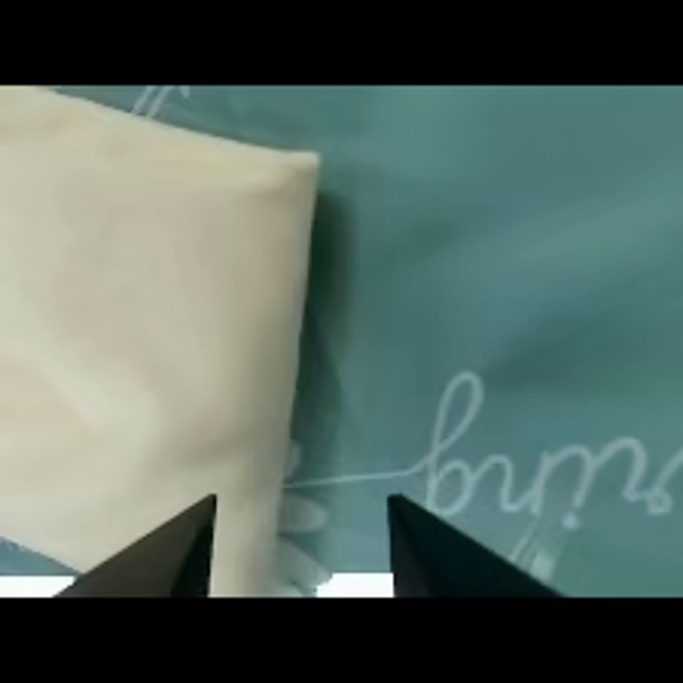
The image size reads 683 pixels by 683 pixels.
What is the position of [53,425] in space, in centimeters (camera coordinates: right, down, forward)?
(-8.0, 1.5, 23.0)

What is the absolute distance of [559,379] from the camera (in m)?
0.163

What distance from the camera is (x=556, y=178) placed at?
0.147 meters

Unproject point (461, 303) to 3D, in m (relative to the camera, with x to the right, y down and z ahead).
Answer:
(0.040, -0.019, 0.171)

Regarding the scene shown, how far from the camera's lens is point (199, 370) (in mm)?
195

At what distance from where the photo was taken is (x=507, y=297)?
16.3 centimetres

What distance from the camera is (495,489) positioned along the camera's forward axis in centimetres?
18.5

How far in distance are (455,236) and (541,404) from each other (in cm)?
4.5

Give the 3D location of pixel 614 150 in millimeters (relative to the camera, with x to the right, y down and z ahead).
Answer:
(63, -45, 139)

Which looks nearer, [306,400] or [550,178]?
[550,178]

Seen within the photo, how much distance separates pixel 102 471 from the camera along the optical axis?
8.87 inches

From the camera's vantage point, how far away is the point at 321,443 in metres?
0.215

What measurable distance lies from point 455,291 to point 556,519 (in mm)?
64

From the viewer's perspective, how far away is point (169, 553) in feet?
0.496

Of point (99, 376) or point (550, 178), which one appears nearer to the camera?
point (550, 178)

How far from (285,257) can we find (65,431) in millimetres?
99

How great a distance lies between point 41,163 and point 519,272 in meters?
0.136

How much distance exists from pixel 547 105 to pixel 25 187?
143 millimetres

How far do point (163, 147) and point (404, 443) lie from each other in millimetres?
105

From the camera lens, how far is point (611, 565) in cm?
17.3
